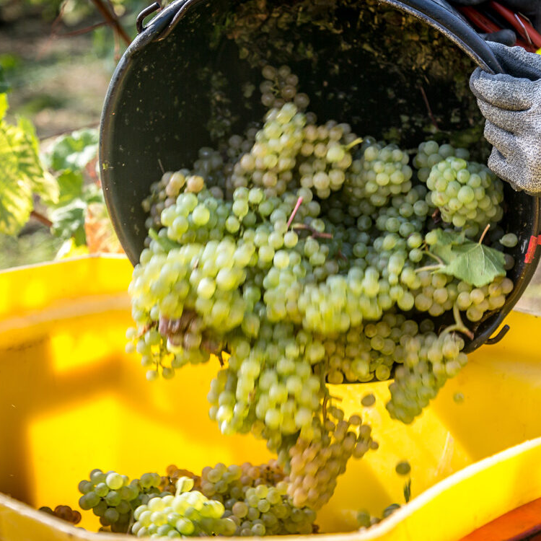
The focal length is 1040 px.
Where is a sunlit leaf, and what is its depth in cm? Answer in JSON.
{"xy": [5, 182], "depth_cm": 117.8}
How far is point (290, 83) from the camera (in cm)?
94.3
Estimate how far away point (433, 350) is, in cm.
86.4
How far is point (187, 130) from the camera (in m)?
0.968
